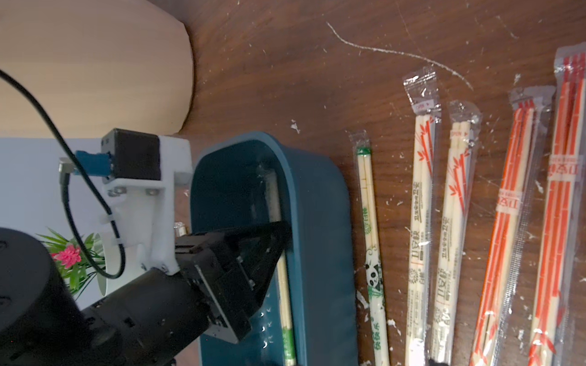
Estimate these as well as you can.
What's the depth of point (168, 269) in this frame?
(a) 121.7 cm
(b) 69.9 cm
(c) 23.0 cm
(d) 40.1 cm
(c) 23.0 cm
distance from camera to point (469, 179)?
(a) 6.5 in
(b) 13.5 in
(a) 6.5 in
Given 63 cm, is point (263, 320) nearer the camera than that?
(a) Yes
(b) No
(a) Yes
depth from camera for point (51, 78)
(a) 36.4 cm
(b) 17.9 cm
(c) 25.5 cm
(a) 36.4 cm
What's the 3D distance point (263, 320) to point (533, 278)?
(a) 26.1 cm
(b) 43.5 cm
(a) 26.1 cm
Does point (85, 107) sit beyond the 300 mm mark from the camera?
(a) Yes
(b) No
(a) Yes
